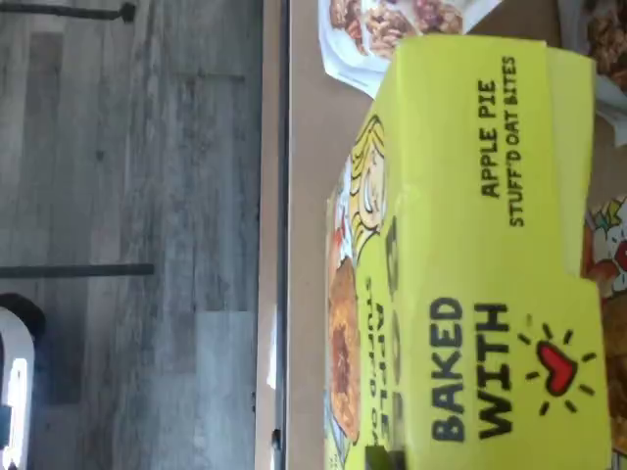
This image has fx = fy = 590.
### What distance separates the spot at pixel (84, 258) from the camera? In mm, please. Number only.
982

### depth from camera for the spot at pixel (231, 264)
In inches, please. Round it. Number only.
40

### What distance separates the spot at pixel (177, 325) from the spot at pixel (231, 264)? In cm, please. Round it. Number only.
13

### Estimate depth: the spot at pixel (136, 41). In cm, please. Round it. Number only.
107

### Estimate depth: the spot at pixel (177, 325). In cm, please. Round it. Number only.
98

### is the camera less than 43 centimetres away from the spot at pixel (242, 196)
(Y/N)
N

